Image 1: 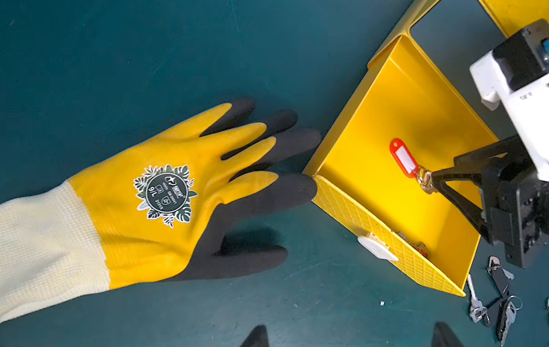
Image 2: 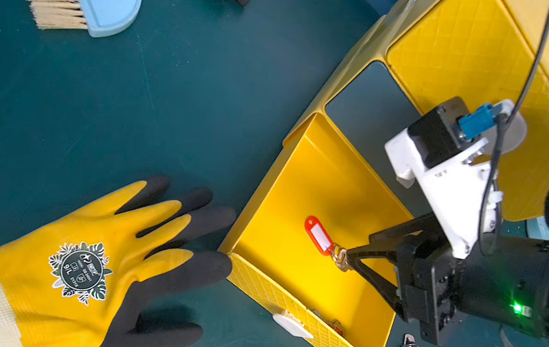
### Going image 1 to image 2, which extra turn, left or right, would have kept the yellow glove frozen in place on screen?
left

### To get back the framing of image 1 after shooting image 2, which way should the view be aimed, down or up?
down

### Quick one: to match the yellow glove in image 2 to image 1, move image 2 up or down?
up

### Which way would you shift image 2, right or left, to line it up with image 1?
right

